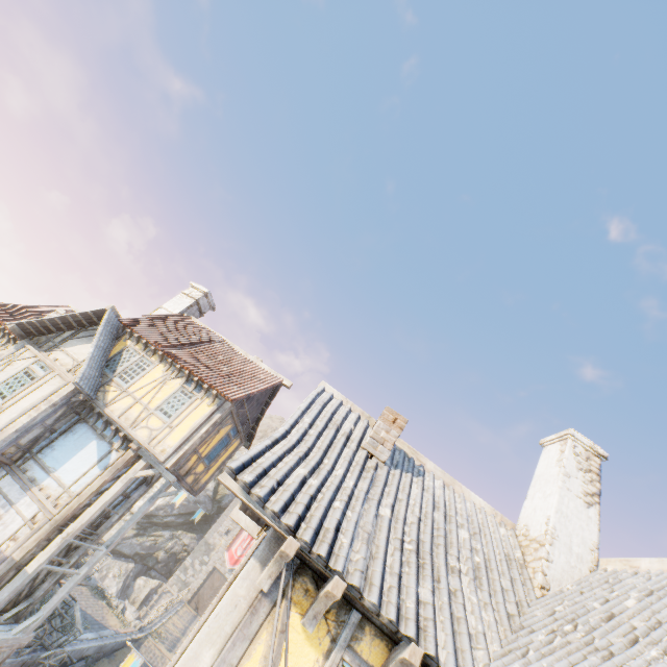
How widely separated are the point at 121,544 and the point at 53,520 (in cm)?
3474

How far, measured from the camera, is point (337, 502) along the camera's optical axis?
468 cm

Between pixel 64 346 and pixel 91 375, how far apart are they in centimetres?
278

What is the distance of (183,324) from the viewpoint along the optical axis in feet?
55.7

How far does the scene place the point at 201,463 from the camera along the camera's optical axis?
13391 mm

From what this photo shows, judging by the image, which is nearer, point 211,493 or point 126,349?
point 126,349

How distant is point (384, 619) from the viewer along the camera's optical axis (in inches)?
141

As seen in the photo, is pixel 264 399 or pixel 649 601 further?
pixel 264 399

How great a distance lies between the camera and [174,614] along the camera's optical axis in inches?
1150

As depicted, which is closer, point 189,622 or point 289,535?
point 289,535

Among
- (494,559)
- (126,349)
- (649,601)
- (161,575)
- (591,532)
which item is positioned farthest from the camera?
(161,575)

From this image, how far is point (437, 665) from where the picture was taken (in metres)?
3.48

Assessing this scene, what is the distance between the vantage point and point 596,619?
13.6 feet

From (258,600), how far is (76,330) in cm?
1515

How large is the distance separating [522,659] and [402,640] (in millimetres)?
1364

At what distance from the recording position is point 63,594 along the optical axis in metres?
11.5

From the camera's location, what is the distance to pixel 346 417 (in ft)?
23.1

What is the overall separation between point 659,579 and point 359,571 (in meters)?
4.48

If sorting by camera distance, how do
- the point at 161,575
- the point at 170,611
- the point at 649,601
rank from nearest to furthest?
the point at 649,601
the point at 170,611
the point at 161,575

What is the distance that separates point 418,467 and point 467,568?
6.87 feet

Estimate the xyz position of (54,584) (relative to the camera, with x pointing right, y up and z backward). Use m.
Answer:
(-9.79, -8.80, -11.71)

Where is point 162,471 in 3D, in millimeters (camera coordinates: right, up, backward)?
(-5996, -4830, -11664)

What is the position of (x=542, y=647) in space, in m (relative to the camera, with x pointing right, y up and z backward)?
(2.49, -3.75, -3.98)
